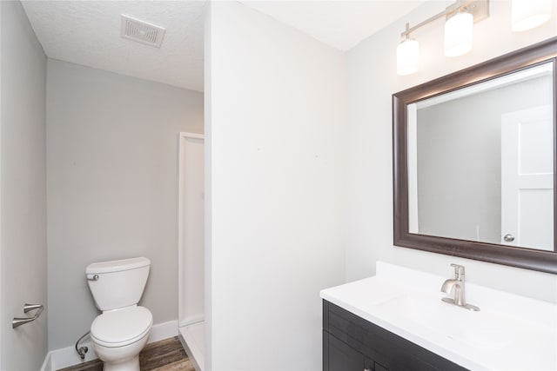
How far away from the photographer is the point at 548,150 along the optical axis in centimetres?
100

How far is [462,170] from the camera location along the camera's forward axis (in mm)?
1279

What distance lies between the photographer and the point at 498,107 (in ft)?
3.81

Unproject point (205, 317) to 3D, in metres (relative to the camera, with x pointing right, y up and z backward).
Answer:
(-0.39, -0.71, -1.39)

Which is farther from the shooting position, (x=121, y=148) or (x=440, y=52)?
(x=121, y=148)

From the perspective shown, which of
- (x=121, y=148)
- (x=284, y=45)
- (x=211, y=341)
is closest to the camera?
(x=211, y=341)

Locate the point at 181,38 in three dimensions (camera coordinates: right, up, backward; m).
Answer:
(-0.65, 0.99, -1.74)

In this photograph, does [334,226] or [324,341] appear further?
[334,226]

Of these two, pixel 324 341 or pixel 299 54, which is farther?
pixel 299 54

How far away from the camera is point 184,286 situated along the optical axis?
2.55 m

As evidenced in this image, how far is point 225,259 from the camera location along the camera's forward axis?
1.36 meters

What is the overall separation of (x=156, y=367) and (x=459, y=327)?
6.93 ft

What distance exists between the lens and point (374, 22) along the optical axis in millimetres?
1579

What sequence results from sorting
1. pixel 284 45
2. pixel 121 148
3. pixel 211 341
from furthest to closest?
pixel 121 148
pixel 284 45
pixel 211 341

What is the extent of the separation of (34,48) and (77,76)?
0.43 meters

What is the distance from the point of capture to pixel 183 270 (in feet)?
8.35

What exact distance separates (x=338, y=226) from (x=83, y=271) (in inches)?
81.3

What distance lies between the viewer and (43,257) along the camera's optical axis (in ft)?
6.17

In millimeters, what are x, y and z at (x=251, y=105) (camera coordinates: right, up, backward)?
(-155, 453, -1464)

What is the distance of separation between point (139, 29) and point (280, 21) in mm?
891

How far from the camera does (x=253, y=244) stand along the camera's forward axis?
146 cm

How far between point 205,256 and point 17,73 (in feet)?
4.53

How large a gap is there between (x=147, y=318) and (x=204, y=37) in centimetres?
194
